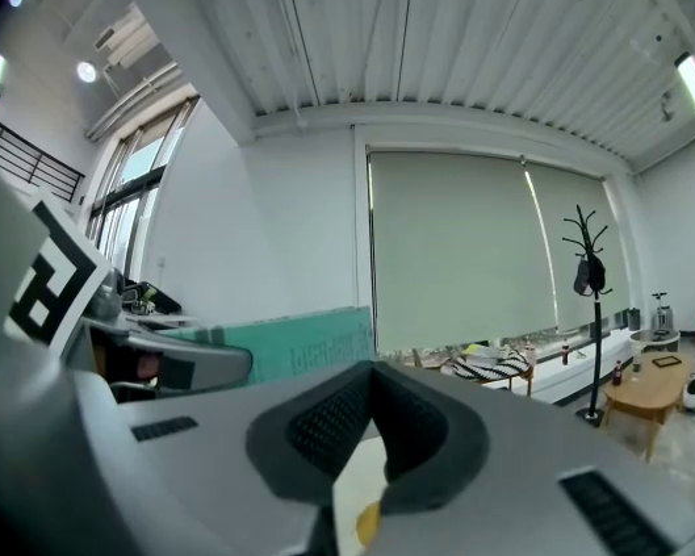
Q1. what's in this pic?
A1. A wide-angle wrist or gripper camera view of a bright white room, with dark gripper fingers in front, large blinds, a black coat rack and a wooden table.

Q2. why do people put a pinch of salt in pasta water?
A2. To season the pasta as it cooks.

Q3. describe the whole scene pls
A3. Dark gripper fingers sit at the bottom center over a grey surface, with a teal panel behind and a black-and-white marker at the left edge. The room has white walls, a ribbed white ceiling, a tall window on the left and large pale blinds in the middle. On the right there's a black coat rack with a dark item hanging on it and a wooden table.

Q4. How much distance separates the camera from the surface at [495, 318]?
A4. About 4.7 feet

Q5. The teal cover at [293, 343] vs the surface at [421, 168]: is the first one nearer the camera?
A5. Yes

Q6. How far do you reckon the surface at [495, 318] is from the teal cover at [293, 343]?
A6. About 6.0 feet

